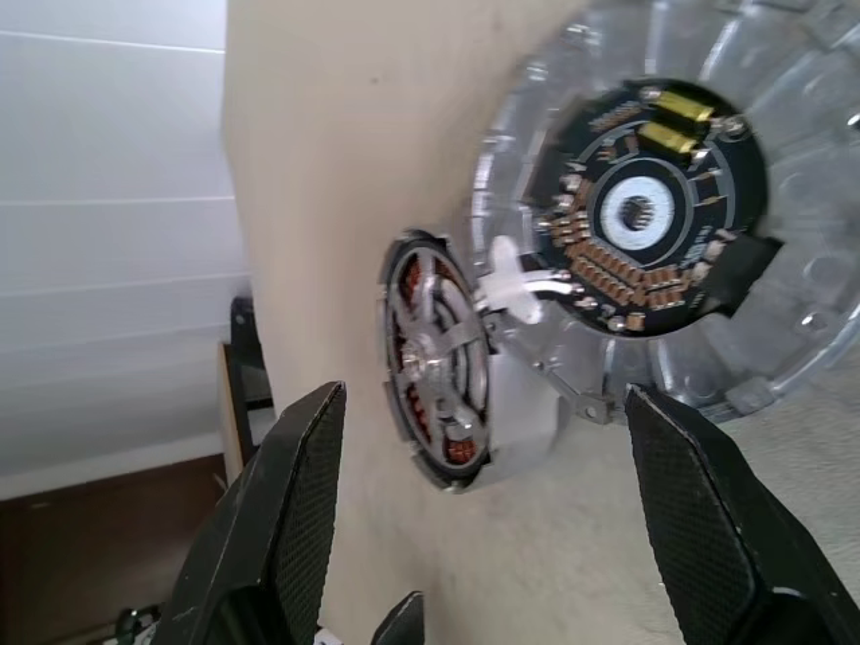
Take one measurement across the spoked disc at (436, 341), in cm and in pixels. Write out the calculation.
Physical size: about 9.4 cm
Edge pixels: (431, 236), (445, 488)
Size in pixels = sqrt((445 - 431)^2 + (488 - 236)^2) = 252 px
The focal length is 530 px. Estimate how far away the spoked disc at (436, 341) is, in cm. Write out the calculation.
Distance = focal length * physical size / size in pixels = 530 * 9.4 / 252 = 19.8 cm
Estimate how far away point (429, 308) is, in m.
0.186
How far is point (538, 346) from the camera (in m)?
0.135
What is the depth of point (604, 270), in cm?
12.1
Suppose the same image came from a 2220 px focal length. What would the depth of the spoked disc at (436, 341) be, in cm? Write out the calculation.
Distance = focal length * physical size / size in pixels = 2220 * 9.4 / 252 = 82.8 cm
